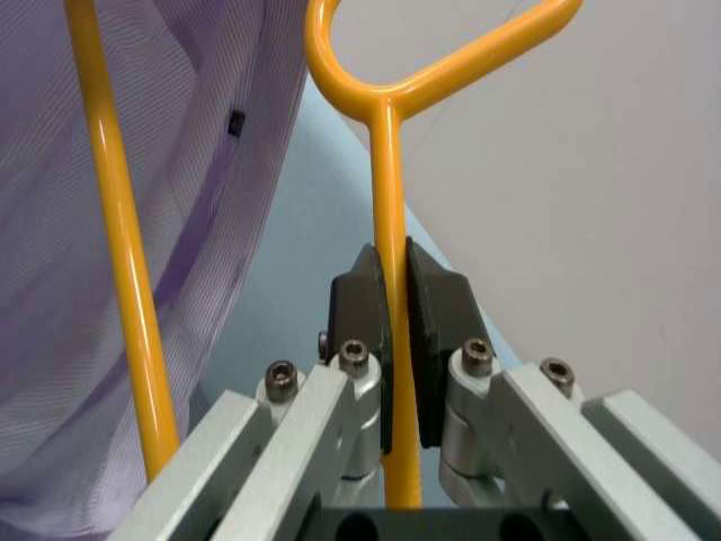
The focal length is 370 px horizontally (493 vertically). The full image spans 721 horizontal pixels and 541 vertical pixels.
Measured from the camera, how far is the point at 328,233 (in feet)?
1.808

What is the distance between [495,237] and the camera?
22.49 inches

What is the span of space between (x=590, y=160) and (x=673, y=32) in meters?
0.145

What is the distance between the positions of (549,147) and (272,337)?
0.471 meters

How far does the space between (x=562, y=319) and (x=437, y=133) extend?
0.289 m

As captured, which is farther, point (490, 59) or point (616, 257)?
point (616, 257)

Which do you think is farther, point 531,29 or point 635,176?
point 635,176

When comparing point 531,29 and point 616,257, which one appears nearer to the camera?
point 531,29

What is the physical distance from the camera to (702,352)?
48.5 cm

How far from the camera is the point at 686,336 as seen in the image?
1.609ft

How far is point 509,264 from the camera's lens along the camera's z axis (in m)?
0.567

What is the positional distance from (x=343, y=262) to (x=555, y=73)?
370 mm

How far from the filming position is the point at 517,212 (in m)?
0.557

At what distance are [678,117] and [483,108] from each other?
0.246 metres

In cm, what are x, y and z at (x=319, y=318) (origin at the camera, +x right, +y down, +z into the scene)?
(-5.7, 5.0, 55.2)

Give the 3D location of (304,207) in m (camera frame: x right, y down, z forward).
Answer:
(-0.081, -0.075, 0.561)

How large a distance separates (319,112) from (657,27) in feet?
1.544

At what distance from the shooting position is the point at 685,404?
495 mm

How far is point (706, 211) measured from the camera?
470mm

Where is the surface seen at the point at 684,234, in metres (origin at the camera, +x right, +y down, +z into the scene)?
(0.436, -0.039, 0.482)

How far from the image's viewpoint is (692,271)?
482mm
